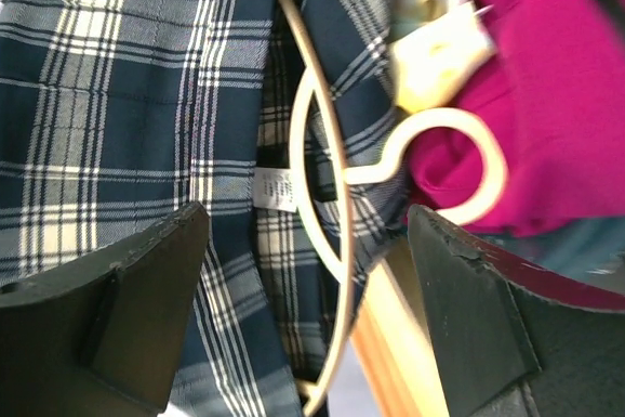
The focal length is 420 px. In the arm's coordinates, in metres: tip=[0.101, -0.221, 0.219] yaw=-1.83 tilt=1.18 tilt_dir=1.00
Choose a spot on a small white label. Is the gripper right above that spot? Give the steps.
Small white label: pixel (273, 189)
Where the gripper would land: (532, 154)
Offset right in the image ≈ -0.121 m
Offset up in the image ≈ -0.079 m
Image right, in the arm's axes = (cos(yaw), sin(yaw)) = (cos(-1.83), sin(-1.83)) = (-0.256, -0.967)
Image up, in the arm's axes = (-sin(yaw), cos(yaw)) = (0.967, -0.256)
Move = offset right × image right + offset up × image up = -0.121 × (-0.256, -0.967) + (-0.079) × (0.967, -0.256) = (-0.045, 0.137) m
Target = tip + move = (0.101, -0.221) + (-0.045, 0.137) = (0.056, -0.084) m
Length of the move = √((-0.045)² + 0.137²) = 0.144 m
Lined up (within 0.02 m)? 0.144 ≥ 0.02, so no
